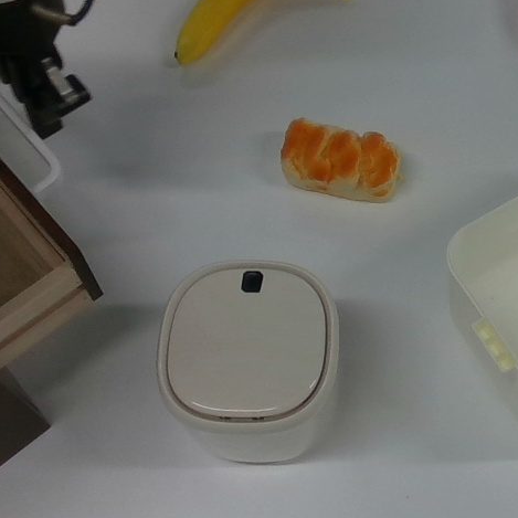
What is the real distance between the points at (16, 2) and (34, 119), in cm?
15.3
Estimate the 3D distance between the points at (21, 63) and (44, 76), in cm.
2.3
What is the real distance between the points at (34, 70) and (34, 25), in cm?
4.3
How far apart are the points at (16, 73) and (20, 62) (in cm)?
0.9
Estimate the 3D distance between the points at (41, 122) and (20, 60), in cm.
8.6
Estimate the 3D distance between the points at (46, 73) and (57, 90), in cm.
1.4
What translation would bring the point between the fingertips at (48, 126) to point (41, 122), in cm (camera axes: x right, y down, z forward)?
0.2, -0.1, -2.1
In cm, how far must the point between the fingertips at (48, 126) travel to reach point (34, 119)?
2.4
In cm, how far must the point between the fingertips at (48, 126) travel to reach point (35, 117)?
2.9
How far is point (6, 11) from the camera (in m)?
0.651
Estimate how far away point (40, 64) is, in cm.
70.1
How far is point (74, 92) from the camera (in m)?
0.720
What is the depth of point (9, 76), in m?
0.749
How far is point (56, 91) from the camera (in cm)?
71.8
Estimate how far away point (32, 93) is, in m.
0.749
